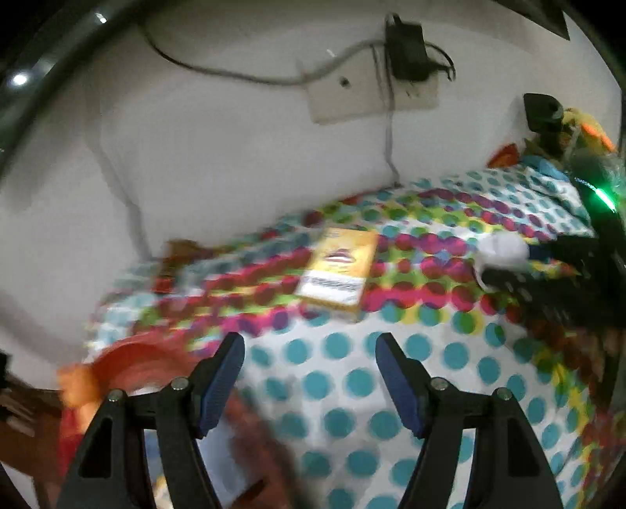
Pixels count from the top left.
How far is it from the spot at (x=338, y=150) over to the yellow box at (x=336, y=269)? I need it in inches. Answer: 6.3 in
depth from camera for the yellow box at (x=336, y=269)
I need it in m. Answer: 0.212 m
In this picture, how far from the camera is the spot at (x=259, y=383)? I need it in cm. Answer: 17.6 cm
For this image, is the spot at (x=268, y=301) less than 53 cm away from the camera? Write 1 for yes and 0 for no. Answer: 1
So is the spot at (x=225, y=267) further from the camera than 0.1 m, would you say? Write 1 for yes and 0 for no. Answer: 1
